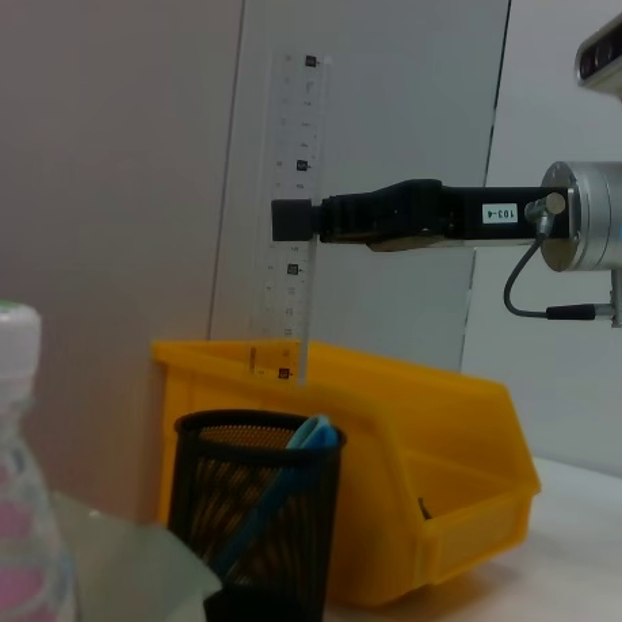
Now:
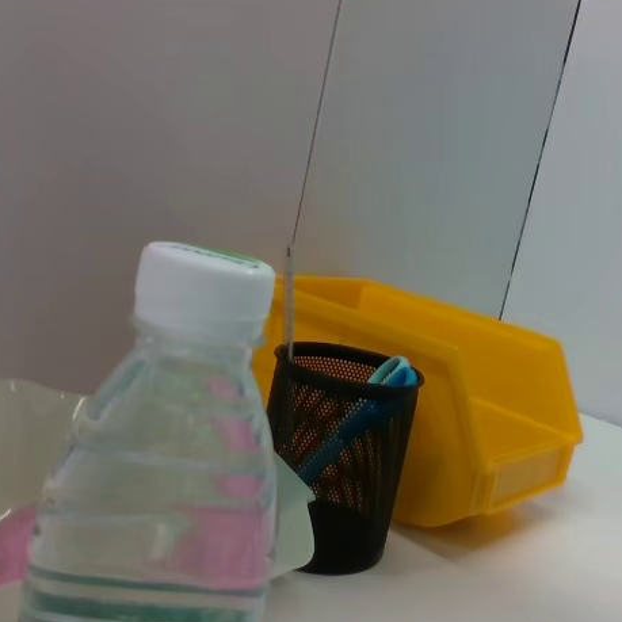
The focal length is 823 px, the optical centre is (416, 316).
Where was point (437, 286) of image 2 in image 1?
[383, 343]
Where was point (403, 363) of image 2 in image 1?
[322, 423]
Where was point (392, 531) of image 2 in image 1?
[331, 616]
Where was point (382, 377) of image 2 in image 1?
[301, 440]
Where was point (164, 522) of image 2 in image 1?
out of view
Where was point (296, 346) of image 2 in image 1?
[205, 415]
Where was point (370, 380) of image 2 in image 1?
[288, 445]
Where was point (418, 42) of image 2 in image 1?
[332, 92]
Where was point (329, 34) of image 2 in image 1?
[231, 87]
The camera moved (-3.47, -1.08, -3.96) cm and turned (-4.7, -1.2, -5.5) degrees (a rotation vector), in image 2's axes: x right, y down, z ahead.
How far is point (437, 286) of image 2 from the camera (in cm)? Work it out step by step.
In image 1: (383, 343)
Lens distortion: small
Corrected for the turn = (383, 343) rotated by (4.7, 1.2, 5.5) degrees = (401, 273)
Disparity in x = 401 - 437 = -36 px
Pixels from centre = 401 - 416 = -15 px
Depth = (focal length · move right - pixels from centre · move ahead) / disparity = (823 · (-3.47) - (-15) · (-3.96)) / (-36) = (-2855.81 - 59.4) / (-36) = -2915.21 / (-36) = 81.0 cm
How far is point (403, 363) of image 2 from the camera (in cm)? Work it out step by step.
In image 1: (322, 423)
Lens distortion: small
Corrected for the turn = (322, 423) rotated by (4.7, 1.2, 5.5) degrees = (333, 346)
Disparity in x = 333 - 403 = -70 px
Pixels from centre = 333 - 416 = -83 px
Depth = (focal length · move right - pixels from centre · move ahead) / disparity = (823 · (-3.47) - (-83) · (-3.96)) / (-70) = (-2855.81 - 328.68) / (-70) = -3184.49 / (-70) = 45.5 cm
